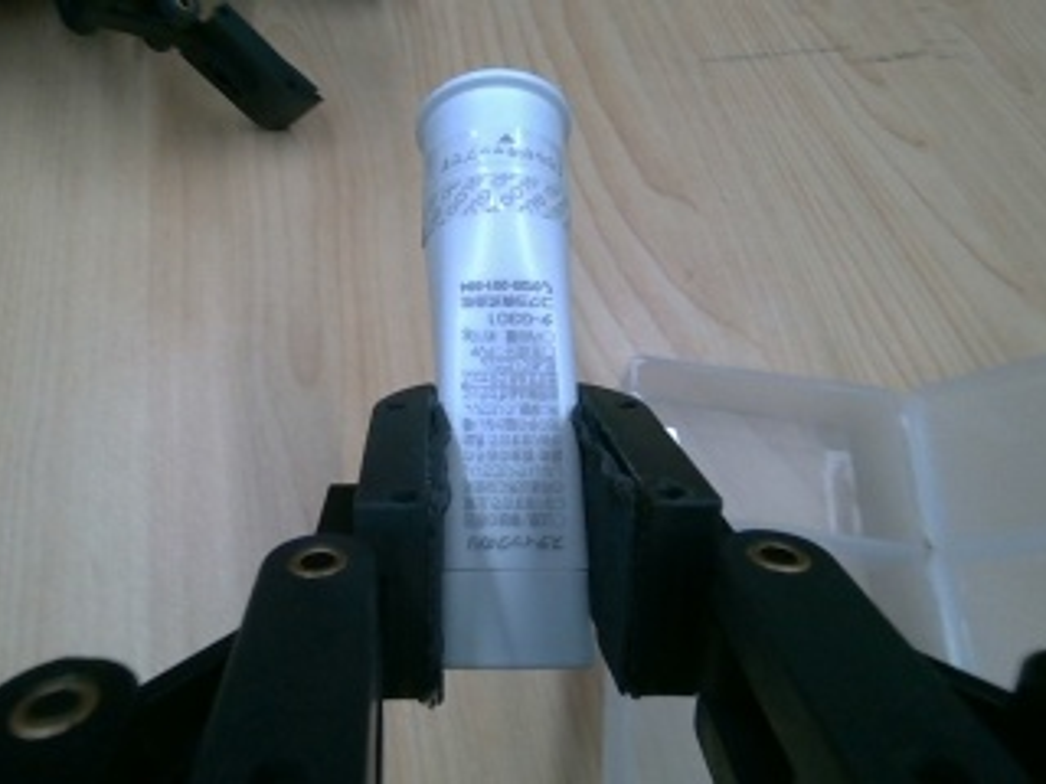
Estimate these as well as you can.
I need the width of the white tube at (x=498, y=347). 1.8 centimetres.
how far is the table at (x=83, y=406) from the white tube at (x=498, y=347) in real life 14.0 centimetres.
Hey, which is nearer the camera, the white tube at (x=498, y=347) or the table at (x=83, y=406)? The white tube.
